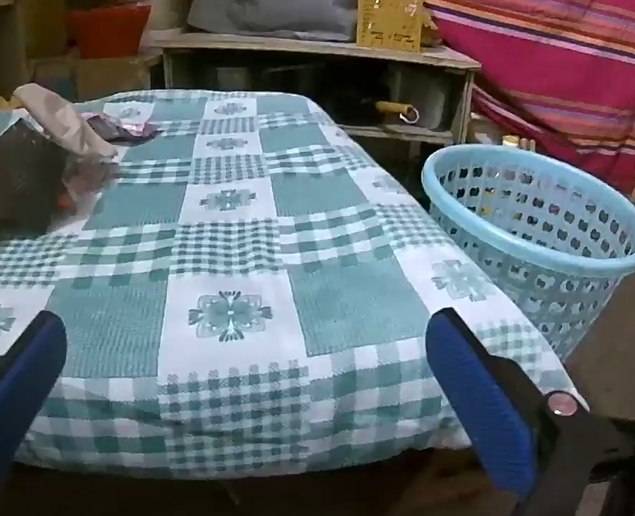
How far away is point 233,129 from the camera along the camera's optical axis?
21.77 inches

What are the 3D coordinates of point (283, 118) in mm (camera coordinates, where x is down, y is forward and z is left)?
(-196, 594, 46)

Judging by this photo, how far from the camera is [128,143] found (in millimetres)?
488

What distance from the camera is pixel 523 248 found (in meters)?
0.298

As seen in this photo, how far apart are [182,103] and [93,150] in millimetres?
310

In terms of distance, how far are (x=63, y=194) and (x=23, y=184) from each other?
57 millimetres

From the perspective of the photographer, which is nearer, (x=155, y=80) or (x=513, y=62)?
(x=155, y=80)

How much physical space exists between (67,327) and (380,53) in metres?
0.873

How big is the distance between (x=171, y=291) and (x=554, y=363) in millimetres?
253

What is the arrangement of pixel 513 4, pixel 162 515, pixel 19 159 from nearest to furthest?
pixel 19 159
pixel 162 515
pixel 513 4

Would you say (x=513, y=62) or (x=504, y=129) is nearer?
(x=513, y=62)

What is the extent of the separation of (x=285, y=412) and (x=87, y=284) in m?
0.153

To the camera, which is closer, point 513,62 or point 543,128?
point 513,62

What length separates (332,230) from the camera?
0.347 metres

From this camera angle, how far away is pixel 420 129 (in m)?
1.036

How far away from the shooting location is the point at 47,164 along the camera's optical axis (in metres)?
0.294

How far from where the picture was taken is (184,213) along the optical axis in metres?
0.351

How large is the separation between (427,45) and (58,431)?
3.843 feet

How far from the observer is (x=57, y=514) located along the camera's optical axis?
1.735 ft

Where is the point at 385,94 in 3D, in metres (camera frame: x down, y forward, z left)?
(-0.411, 1.062, -0.184)

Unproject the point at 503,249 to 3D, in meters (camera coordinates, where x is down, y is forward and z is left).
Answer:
(-0.002, 0.307, -0.140)

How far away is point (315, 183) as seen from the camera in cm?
41.9

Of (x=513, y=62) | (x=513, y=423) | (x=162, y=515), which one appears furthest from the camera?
(x=513, y=62)
